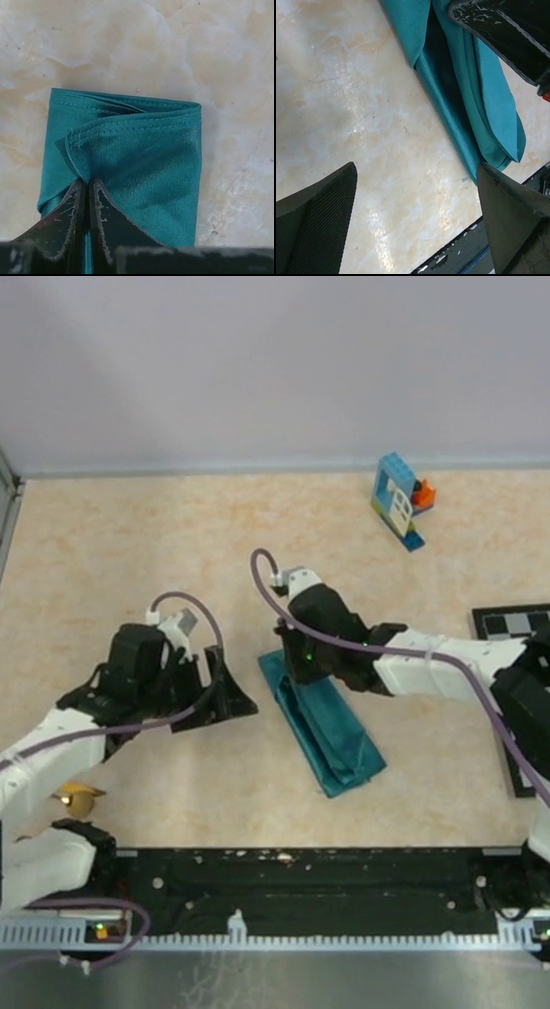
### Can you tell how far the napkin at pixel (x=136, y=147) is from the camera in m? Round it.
0.16

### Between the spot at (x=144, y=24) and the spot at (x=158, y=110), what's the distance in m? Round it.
0.05

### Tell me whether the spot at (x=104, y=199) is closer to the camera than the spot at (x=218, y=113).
Yes

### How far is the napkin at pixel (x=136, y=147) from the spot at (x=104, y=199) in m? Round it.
0.06

